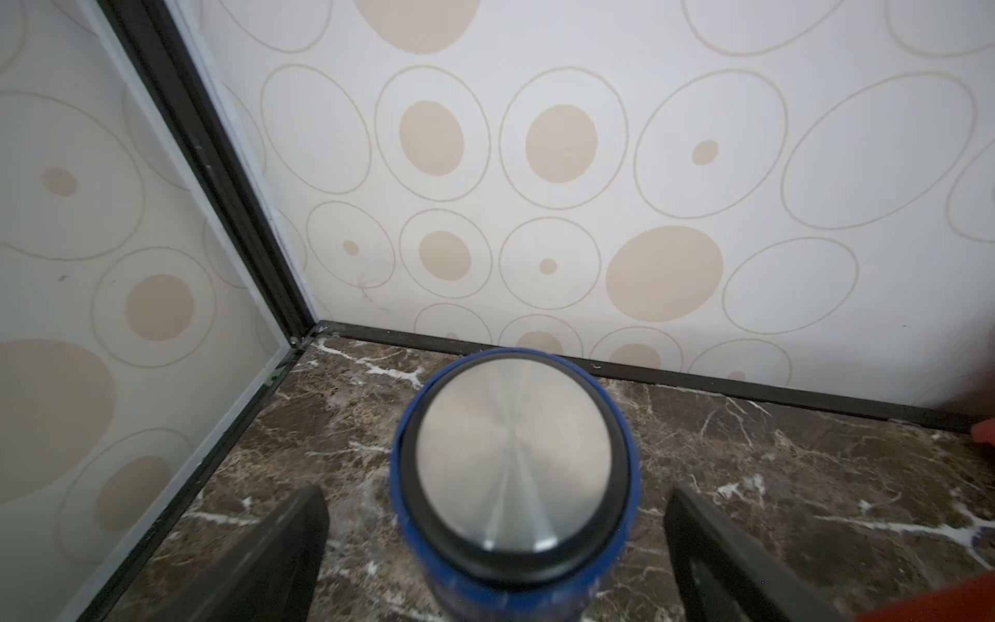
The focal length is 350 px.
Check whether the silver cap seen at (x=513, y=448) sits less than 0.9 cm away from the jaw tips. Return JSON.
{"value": false}
